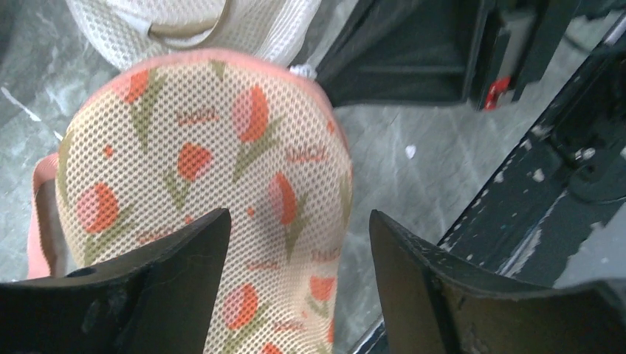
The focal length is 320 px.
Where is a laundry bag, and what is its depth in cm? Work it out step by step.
Pixel: (136, 29)
Edge pixels: (85, 35), (304, 35)
Span in the image = 304 − 85 = 219 px
Actual span ≈ 14.3 cm
Depth = focal length × actual span ÷ span in the image = 320 × 14.3 ÷ 219 = 20.9 cm
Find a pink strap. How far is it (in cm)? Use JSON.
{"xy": [40, 269], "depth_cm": 21.5}
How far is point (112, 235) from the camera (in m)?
0.178
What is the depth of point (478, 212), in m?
0.280
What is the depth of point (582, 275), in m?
0.298
